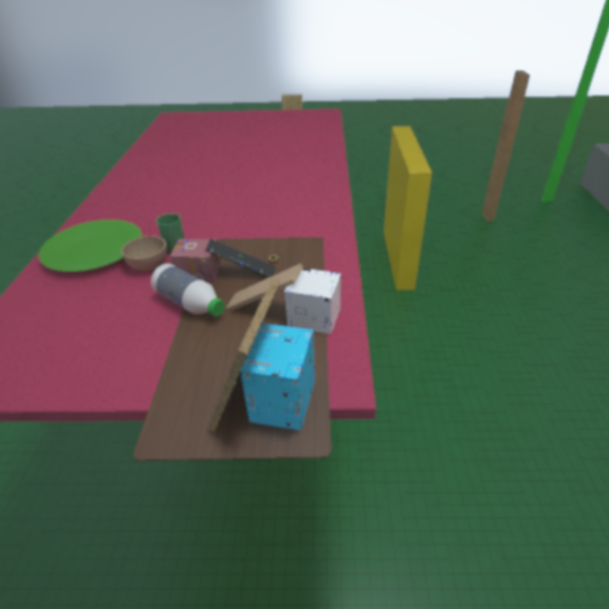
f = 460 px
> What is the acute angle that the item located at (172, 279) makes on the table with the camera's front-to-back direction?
approximately 49°
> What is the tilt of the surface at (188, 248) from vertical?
approximately 90°
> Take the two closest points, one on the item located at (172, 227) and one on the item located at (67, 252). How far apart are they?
approximately 5.3cm
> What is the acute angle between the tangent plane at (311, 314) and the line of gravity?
approximately 0°
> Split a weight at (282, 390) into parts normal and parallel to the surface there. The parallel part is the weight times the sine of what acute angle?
approximately 90°
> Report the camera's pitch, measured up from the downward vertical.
approximately 51°
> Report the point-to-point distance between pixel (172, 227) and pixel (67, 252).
approximately 26.3cm
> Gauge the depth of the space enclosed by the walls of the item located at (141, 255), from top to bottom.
approximately 4.0cm
